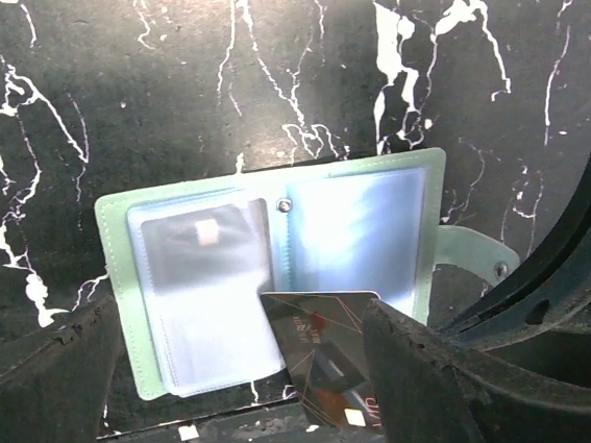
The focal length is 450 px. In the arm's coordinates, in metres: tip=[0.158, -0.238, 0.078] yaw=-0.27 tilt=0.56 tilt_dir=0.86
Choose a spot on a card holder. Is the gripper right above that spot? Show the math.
Card holder: pixel (200, 235)
Spot straight below the gripper: (210, 254)
Gap right in the picture ≈ -0.003 m
Gap up in the picture ≈ 0.008 m
Picture right, in the arm's axes = (cos(yaw), sin(yaw)) = (cos(-0.27), sin(-0.27)) = (0.964, -0.267)
Picture up, in the arm's axes = (-sin(yaw), cos(yaw)) = (0.267, 0.964)
Move = gap right × picture right + gap up × picture up = -0.003 × (0.964, -0.267) + 0.008 × (0.267, 0.964) = (-0.001, 0.009) m
New position = tip + move = (0.158, -0.238) + (-0.001, 0.009) = (0.157, -0.229) m
Distance to move = √((-0.001)² + 0.009²) = 0.009 m
Lined up (within 0.02 m)? 0.009 < 0.02, so yes
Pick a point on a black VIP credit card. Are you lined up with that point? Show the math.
Black VIP credit card: pixel (314, 318)
Spot straight below the gripper: (210, 254)
Gap right in the picture ≈ 0.042 m
Gap up in the picture ≈ -0.027 m
Picture right, in the arm's axes = (cos(yaw), sin(yaw)) = (cos(-0.27), sin(-0.27)) = (0.964, -0.267)
Picture up, in the arm's axes = (-sin(yaw), cos(yaw)) = (0.267, 0.964)
Move = gap right × picture right + gap up × picture up = 0.042 × (0.964, -0.267) + (-0.027) × (0.267, 0.964) = (0.033, -0.037) m
New position = tip + move = (0.158, -0.238) + (0.033, -0.037) = (0.191, -0.275) m
Distance to move = √(0.033² + (-0.037)²) = 0.050 m
Lined up (within 0.02 m)? 0.050 ≥ 0.02, so no
